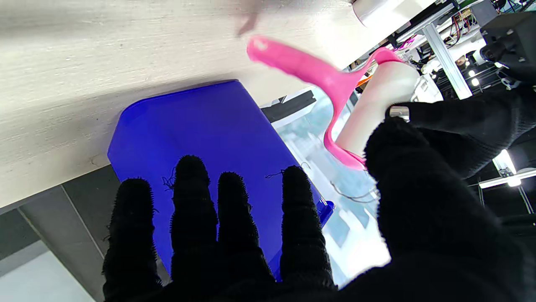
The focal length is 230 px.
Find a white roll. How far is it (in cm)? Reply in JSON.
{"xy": [390, 89], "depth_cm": 22.7}
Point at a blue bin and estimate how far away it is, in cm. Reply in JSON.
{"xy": [205, 122], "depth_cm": 27.1}
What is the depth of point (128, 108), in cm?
24.8
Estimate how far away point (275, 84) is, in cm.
55.9
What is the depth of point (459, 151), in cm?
21.0
